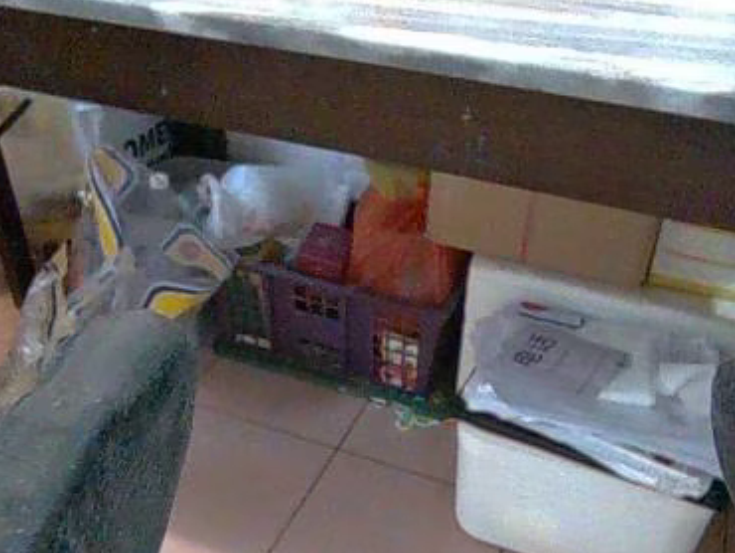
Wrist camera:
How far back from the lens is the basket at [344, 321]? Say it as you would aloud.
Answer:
One thousand two hundred fifty-three millimetres
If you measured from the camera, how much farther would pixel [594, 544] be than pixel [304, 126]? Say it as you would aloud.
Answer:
Three hundred fifty-nine millimetres
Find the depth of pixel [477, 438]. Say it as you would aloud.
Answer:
Nine hundred thirty-three millimetres
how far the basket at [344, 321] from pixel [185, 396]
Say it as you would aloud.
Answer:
One thousand one hundred fifty-seven millimetres
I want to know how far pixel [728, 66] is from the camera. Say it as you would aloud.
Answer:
Four hundred seventy-three millimetres
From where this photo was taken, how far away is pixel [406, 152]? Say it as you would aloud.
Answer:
Five hundred sixty-seven millimetres
